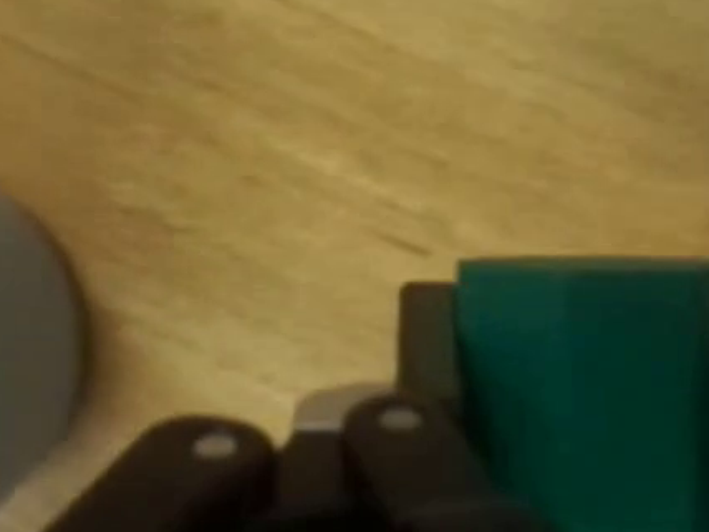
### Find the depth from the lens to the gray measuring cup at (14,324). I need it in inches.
8.2 in

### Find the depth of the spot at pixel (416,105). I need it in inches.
9.0 in

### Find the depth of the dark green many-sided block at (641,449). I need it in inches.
5.6 in

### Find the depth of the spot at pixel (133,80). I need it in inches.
9.4 in

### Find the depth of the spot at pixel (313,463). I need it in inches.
5.0 in

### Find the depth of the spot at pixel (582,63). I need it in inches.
8.8 in

